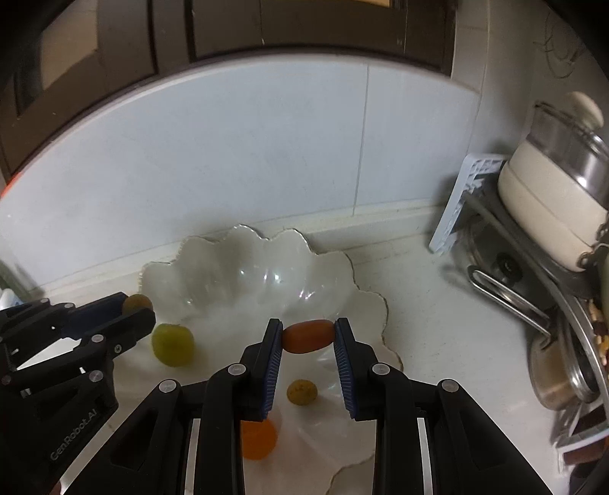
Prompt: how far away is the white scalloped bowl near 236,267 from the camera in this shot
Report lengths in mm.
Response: 269

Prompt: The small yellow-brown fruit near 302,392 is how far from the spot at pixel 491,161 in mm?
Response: 339

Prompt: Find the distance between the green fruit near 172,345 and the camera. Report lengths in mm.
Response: 194

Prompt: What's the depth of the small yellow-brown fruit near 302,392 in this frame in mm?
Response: 186

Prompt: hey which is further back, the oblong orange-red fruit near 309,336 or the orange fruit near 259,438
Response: orange fruit

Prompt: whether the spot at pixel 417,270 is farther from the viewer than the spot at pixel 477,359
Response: Yes

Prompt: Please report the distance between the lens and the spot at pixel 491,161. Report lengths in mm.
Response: 207

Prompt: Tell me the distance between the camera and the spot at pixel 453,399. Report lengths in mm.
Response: 57

